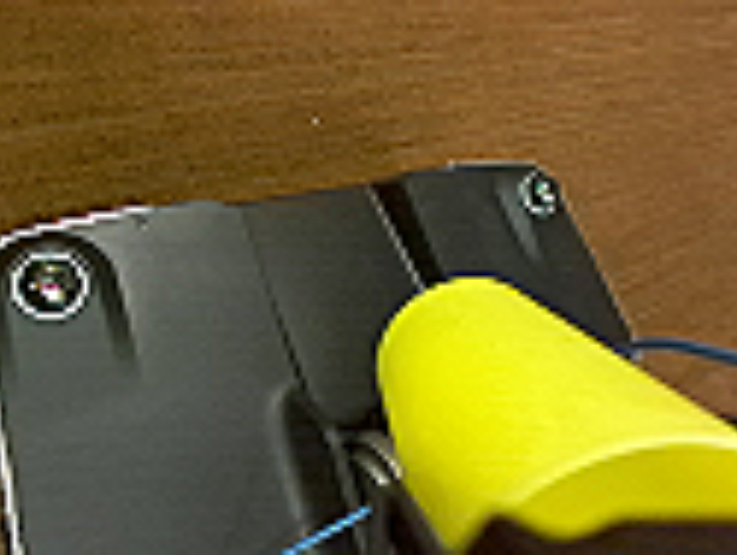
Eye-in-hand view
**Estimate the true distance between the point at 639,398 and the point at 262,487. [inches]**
13.3 inches

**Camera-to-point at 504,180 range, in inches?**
26.5 inches

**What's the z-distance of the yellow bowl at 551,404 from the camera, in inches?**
5.7 inches

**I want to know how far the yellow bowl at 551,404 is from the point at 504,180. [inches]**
22.1 inches

